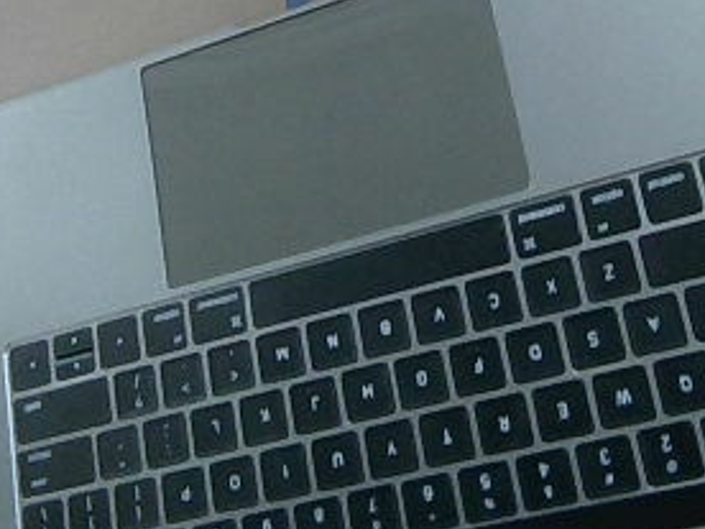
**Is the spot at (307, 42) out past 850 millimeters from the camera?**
Nope

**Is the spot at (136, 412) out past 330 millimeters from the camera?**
Yep

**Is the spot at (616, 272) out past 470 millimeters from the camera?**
Nope

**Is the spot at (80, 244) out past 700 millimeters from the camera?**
Nope

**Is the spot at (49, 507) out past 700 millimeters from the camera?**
Nope

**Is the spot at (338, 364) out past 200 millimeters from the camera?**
Yep

